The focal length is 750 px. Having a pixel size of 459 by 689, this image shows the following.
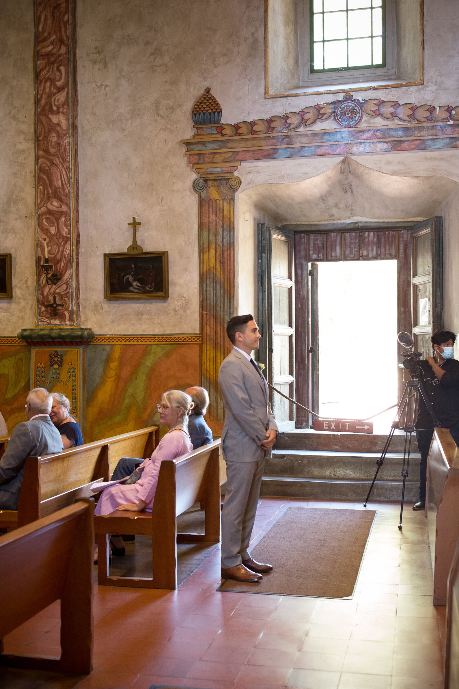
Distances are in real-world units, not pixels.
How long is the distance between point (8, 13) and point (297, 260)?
4610mm

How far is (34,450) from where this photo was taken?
16.4 ft

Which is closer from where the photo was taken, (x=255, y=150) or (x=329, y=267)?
(x=255, y=150)

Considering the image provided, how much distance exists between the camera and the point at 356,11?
28.7 ft

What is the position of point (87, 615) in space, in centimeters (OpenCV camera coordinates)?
(-68, 129, 354)

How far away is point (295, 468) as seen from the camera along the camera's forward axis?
27.1ft

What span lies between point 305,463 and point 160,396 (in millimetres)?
1784

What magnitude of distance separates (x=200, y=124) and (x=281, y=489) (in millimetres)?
4082

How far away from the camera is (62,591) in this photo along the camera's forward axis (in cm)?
354

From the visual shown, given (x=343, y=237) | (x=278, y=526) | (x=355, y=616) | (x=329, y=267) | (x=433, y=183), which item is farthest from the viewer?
(x=329, y=267)

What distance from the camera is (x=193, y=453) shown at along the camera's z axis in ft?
17.5

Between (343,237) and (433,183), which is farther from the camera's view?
(343,237)

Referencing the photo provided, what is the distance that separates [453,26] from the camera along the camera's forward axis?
7.82 metres

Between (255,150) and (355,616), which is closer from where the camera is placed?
(355,616)

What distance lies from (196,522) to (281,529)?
2.59 ft

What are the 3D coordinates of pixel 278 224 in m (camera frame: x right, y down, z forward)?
(0.64, -1.56, 9.78)

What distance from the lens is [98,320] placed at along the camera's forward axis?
862 centimetres

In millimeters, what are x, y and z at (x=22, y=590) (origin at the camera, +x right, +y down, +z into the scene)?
(-861, 1024, 3091)

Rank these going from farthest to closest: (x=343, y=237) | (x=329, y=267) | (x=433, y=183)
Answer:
(x=329, y=267) > (x=343, y=237) > (x=433, y=183)

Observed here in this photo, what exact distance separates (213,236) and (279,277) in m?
1.23

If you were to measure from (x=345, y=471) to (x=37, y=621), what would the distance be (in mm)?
4590

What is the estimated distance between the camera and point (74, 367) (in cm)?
856

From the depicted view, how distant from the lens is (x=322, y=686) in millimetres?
3364
